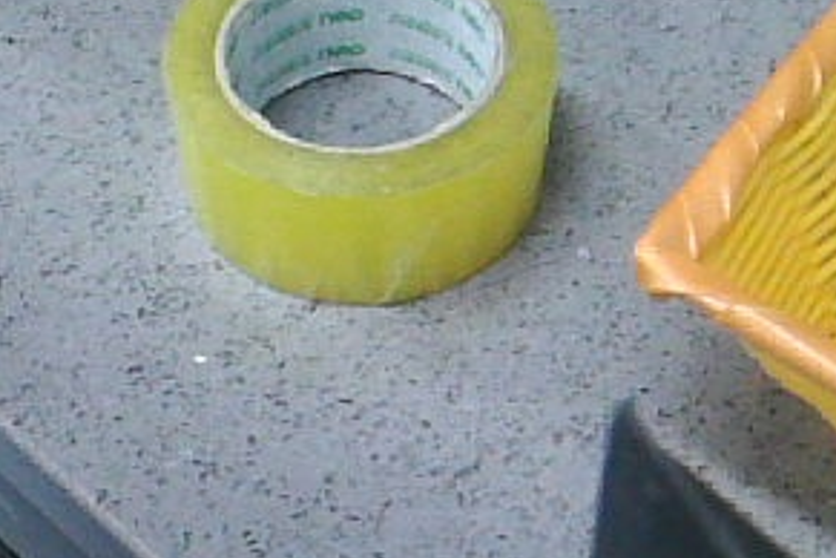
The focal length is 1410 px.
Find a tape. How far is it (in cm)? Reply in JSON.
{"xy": [357, 225], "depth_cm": 37.0}
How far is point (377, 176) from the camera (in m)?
0.364
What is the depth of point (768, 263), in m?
0.337
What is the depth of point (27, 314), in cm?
40.1
